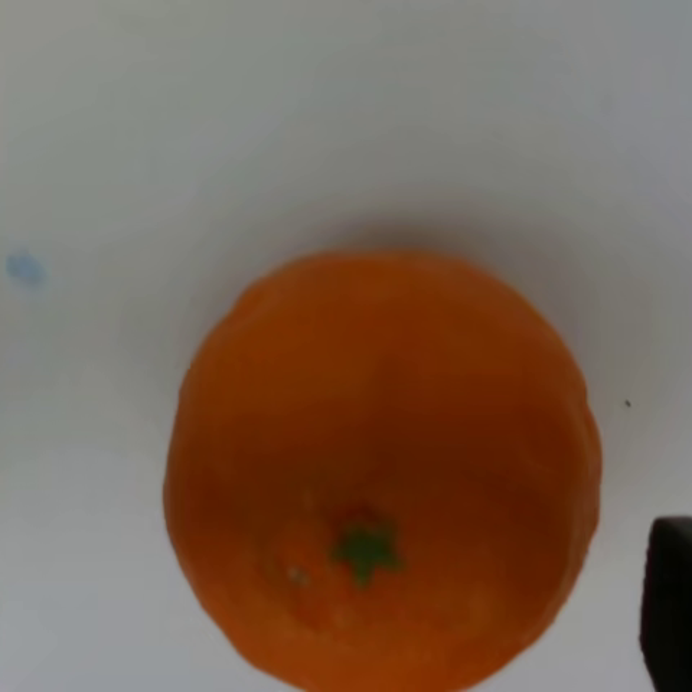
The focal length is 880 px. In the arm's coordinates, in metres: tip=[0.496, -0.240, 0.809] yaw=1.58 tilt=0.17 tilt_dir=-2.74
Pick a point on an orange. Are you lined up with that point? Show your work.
Orange: at (385, 463)
Spot straight below the gripper: (304, 526)
Offset right in the picture ≈ 0.012 m
Offset up in the picture ≈ 0.009 m
Picture right, in the arm's axes = (cos(yaw), sin(yaw)) = (cos(1.58), sin(1.58)) = (-0.009, 1.000)
Picture up, in the arm's axes = (-sin(yaw), cos(yaw)) = (-1.000, -0.009)
Move = offset right × picture right + offset up × picture up = 0.012 × (-0.009, 1.000) + 0.009 × (-1.000, -0.009) = (-0.009, 0.012) m
Goal = tip + move = (0.496, -0.240) + (-0.009, 0.012) = (0.487, -0.228) m
Distance to move = √((-0.009)² + 0.012²) = 0.015 m
Lined up (within 0.02 m)? 0.015 < 0.02, so yes
